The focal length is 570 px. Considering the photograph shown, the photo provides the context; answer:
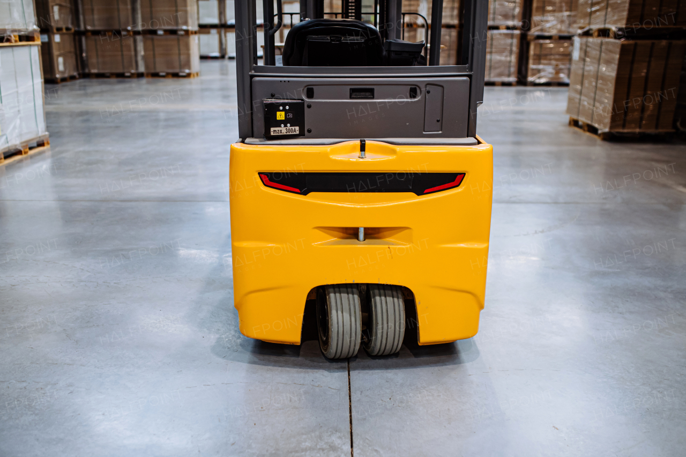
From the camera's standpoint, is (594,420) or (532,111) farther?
(532,111)

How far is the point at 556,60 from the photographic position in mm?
14242

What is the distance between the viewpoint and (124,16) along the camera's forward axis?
15.1 meters

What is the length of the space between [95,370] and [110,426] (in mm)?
439

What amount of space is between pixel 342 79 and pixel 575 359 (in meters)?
1.65

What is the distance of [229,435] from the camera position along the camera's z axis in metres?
2.09

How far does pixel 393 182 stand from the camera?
2240 mm

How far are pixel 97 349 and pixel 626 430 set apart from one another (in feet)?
7.48

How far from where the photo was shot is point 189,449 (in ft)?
6.61

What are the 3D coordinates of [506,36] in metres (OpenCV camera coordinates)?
(3.93, -4.62, 13.80)

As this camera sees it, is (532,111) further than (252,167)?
Yes

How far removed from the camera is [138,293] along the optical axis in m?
3.28

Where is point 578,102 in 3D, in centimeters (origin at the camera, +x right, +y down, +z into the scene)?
(361, -194, 877)

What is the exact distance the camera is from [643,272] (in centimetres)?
364

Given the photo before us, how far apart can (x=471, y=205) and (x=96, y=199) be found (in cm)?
394

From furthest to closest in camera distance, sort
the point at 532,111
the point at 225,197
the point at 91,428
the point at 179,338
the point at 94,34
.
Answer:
the point at 94,34 > the point at 532,111 > the point at 225,197 > the point at 179,338 > the point at 91,428

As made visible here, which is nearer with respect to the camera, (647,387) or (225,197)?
(647,387)

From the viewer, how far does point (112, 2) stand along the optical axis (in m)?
15.1

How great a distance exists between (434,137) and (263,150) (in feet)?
2.48

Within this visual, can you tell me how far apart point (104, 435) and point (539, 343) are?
1957mm

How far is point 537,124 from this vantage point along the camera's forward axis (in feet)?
30.4

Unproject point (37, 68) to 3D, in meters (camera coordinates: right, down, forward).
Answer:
(-3.65, -1.91, 6.84)

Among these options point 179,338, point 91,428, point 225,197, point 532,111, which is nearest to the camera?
point 91,428
